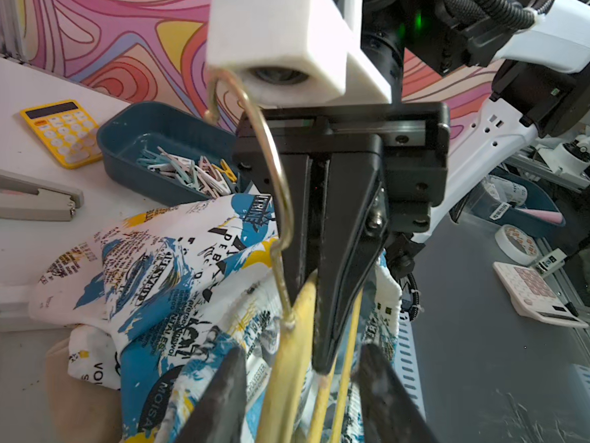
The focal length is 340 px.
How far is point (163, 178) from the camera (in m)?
0.508
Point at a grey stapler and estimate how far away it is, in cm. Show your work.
Location: (46, 201)
Edges: (4, 218), (9, 172)
Size in pixels = √((9 − 4)² + (218 − 172)²) = 46 px
True size ≈ 5.8 cm
Depth = focal length × true size / size in pixels = 340 × 5.8 / 46 = 42.9 cm
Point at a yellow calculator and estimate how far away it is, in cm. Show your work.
Location: (62, 125)
Edges: (46, 146), (87, 113)
Size in pixels = √((87 − 46)² + (146 − 113)²) = 53 px
True size ≈ 8.8 cm
Depth = focal length × true size / size in pixels = 340 × 8.8 / 53 = 56.5 cm
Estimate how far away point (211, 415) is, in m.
0.068
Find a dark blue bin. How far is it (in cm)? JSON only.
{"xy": [150, 125], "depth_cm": 63.4}
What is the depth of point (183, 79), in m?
0.718
